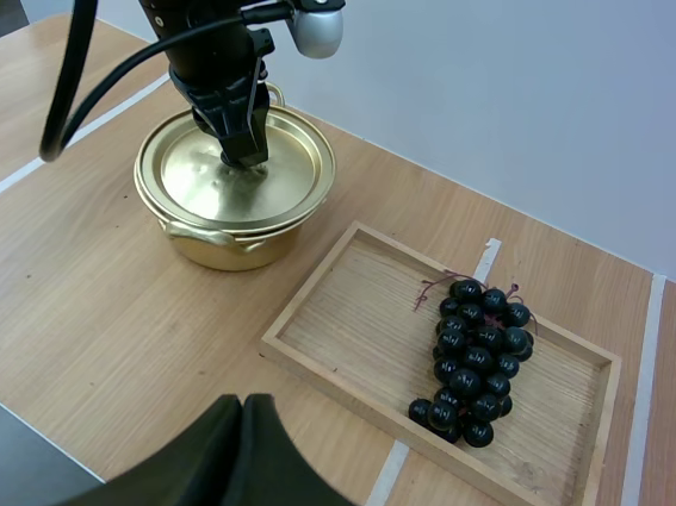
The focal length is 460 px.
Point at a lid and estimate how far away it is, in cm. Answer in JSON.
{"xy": [184, 181], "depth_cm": 38.5}
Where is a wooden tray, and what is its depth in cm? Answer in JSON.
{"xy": [351, 333], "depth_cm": 39.0}
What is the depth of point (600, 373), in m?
0.390
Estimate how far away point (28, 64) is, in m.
0.569
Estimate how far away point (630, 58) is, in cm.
36.7
